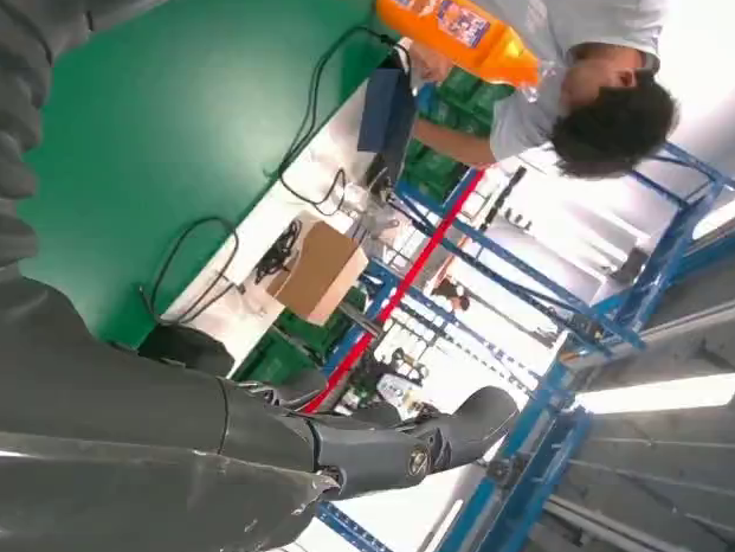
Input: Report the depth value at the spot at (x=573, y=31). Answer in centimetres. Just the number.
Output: 106.1
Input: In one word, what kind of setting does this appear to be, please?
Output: Workshop
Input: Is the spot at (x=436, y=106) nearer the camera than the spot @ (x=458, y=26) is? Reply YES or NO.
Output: NO
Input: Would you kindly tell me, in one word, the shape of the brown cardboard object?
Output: Box
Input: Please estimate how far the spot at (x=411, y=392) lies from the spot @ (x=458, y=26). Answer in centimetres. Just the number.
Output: 332.2
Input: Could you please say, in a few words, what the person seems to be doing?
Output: Handling an orange bottle
